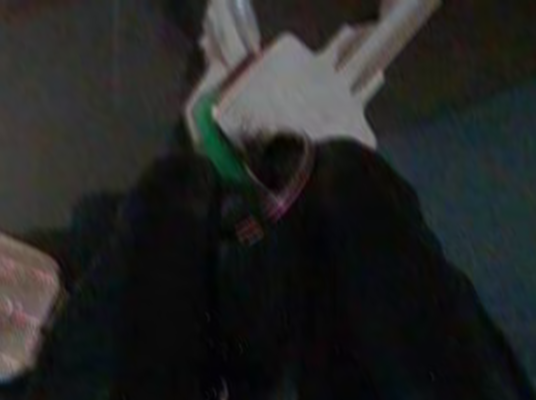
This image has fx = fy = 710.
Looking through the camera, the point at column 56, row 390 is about 6.5cm away.
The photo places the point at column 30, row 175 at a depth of 10.7cm.
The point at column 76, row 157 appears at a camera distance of 10.8cm.
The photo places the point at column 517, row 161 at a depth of 12.3cm.
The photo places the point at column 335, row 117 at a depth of 11.0cm.
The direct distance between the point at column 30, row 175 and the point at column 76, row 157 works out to 0.7cm.
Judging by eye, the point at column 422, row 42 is 12.0cm from the camera.
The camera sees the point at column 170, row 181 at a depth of 8.6cm.
